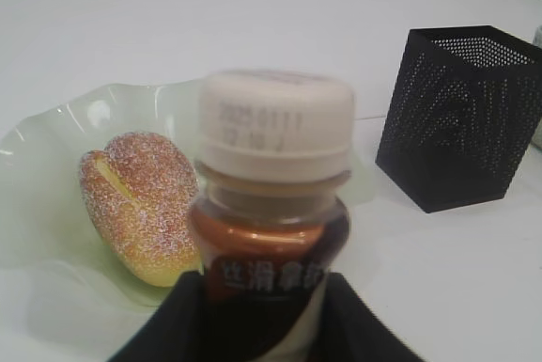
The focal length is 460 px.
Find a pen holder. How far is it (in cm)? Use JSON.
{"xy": [474, 86], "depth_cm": 27.6}
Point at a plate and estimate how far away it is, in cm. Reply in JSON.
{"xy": [37, 226], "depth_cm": 24.1}
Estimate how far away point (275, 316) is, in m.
0.094
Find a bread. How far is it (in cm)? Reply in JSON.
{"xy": [138, 183], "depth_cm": 24.1}
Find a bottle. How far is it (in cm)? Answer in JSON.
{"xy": [268, 218], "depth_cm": 9.4}
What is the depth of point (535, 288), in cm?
27.7
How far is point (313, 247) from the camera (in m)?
0.092
